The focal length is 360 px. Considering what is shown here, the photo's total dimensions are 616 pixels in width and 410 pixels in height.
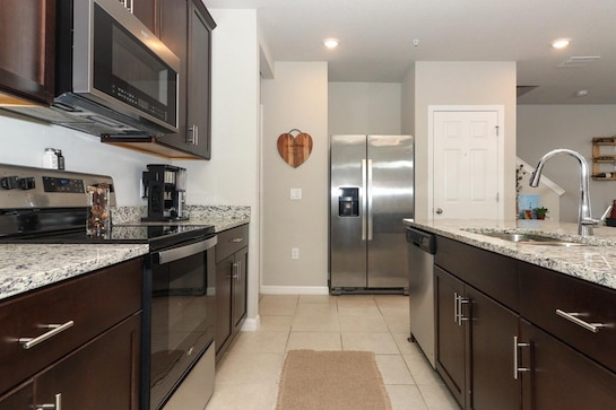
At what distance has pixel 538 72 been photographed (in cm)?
431

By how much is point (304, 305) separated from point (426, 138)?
2.30 metres

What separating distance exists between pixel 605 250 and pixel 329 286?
316cm

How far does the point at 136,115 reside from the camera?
1.61 metres

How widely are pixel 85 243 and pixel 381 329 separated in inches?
91.8

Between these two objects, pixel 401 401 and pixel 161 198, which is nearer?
pixel 401 401

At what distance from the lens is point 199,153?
2665 mm

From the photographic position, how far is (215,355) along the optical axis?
207 cm

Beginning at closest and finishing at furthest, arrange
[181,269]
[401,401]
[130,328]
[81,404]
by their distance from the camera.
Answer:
[81,404] → [130,328] → [181,269] → [401,401]

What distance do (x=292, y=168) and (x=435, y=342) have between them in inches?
99.2

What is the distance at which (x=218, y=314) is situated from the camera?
2.13 metres

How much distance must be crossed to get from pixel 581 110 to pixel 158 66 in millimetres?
6861

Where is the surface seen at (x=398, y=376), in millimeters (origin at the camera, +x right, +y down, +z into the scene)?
(536, 1012, 2131)

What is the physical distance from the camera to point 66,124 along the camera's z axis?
1713mm

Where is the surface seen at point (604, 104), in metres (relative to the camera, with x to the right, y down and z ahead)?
(5.01, -1.70, 5.84)

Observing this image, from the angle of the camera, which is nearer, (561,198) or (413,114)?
(413,114)

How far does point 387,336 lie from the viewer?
276 cm

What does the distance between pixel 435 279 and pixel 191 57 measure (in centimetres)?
215

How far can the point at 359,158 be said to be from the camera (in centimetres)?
397

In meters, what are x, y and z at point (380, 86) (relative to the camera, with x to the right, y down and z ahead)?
(0.99, -1.61, 4.79)

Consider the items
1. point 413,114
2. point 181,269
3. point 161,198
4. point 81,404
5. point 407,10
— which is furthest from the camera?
point 413,114

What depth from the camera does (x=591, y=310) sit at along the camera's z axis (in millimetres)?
799

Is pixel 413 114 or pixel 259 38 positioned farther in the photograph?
pixel 413 114
